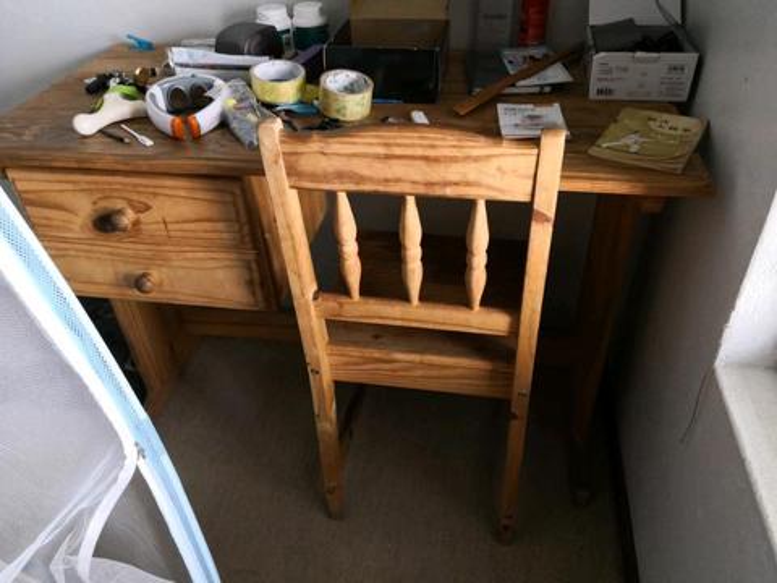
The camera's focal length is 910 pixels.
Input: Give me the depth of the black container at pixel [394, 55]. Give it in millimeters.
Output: 1638 mm
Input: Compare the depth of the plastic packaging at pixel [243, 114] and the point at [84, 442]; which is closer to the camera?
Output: the point at [84, 442]
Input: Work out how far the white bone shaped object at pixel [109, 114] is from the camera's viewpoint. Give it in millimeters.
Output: 1615 mm
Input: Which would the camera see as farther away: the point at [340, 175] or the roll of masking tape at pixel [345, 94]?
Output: the roll of masking tape at pixel [345, 94]
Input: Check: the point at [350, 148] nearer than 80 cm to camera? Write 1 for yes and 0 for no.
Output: 0
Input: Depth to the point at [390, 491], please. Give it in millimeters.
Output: 1981 mm
